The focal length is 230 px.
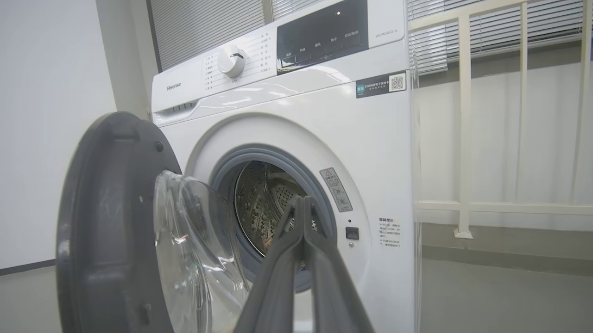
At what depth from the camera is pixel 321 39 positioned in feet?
1.12

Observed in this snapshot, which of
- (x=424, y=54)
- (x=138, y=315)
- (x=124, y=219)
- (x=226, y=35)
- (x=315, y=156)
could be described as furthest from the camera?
(x=226, y=35)

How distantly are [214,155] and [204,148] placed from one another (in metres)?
0.03

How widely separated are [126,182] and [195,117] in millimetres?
324

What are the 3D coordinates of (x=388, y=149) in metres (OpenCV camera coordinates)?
(0.134, -0.050, 0.322)

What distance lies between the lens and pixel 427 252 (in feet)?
3.44

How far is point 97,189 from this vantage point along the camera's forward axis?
0.19m

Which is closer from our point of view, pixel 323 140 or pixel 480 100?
pixel 323 140

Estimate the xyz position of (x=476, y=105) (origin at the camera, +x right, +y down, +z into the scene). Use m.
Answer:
(0.863, -0.376, 1.046)

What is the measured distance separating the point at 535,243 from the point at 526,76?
2.368ft

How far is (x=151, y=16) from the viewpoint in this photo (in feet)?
5.30

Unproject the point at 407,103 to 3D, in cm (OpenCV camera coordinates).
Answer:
(15.1, -10.8, 29.9)

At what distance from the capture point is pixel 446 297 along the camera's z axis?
81.3 cm

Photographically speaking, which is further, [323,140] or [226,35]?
[226,35]

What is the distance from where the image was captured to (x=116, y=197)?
200mm

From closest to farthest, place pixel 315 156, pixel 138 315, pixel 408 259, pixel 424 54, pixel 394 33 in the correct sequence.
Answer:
pixel 138 315 → pixel 394 33 → pixel 408 259 → pixel 315 156 → pixel 424 54

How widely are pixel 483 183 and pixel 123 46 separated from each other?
2206 mm

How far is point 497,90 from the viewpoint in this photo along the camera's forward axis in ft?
3.27

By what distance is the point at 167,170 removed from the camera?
33.1 cm

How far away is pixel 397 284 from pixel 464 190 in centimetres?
95.6

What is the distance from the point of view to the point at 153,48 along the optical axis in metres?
1.62

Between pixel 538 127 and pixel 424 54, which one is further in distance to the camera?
pixel 424 54

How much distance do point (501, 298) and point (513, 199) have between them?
0.53 metres
